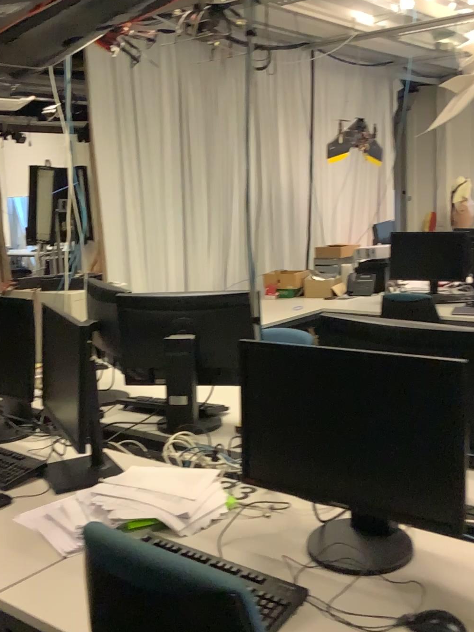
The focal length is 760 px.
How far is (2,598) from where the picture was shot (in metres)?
1.64

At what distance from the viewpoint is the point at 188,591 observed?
1.07m

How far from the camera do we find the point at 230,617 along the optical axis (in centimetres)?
105

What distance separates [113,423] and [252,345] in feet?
3.62

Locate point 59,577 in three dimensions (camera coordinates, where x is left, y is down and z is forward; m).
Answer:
(0.40, 0.59, 1.70)

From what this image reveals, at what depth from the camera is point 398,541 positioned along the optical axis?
1772mm

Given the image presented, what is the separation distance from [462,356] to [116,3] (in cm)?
123

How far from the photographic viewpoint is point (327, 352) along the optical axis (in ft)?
5.68

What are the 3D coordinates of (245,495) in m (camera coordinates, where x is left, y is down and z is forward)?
(-0.02, 0.50, 2.11)

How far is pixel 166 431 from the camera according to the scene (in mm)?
2706

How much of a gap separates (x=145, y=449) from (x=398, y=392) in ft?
3.88

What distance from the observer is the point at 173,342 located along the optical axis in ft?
9.05

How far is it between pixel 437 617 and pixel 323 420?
468 mm

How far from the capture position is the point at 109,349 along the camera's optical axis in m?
2.90

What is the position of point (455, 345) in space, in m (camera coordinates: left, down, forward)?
(-0.47, 0.06, 1.66)

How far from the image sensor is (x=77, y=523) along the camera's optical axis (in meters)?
1.96
